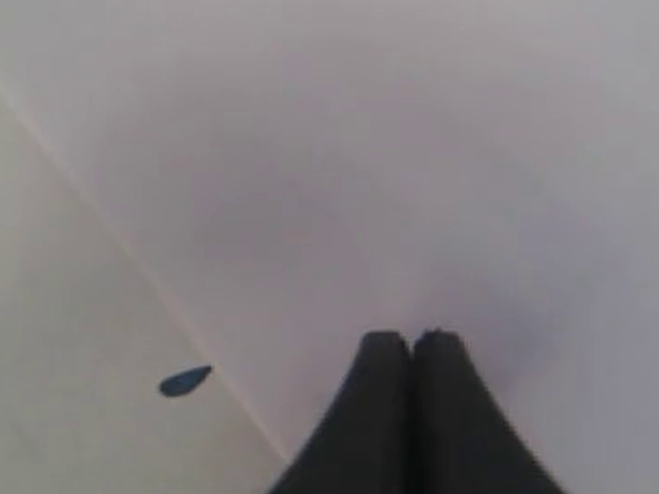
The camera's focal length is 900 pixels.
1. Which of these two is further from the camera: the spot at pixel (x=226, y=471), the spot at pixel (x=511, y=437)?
The spot at pixel (x=226, y=471).
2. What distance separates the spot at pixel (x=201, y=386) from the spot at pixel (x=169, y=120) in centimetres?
Around 3.8cm.
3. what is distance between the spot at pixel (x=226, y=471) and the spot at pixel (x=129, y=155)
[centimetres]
Around 4.6cm.
